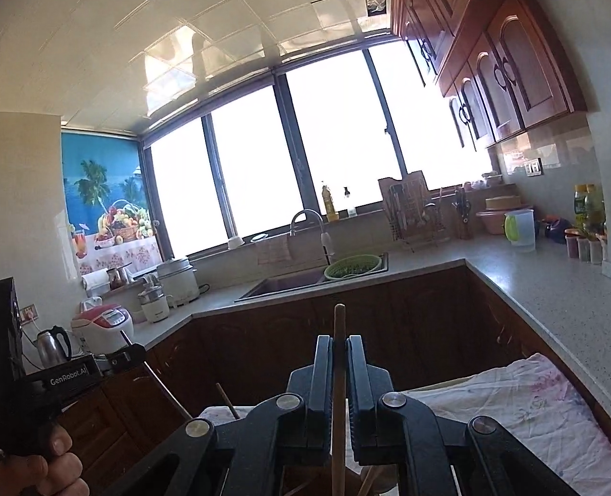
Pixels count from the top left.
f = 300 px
- the spot at pixel x=322, y=268 camera depth: 1.8 m
- the spot at pixel x=294, y=153 distance from viewpoint: 2.0 m
- measured depth of the spot at pixel x=241, y=54: 1.6 m
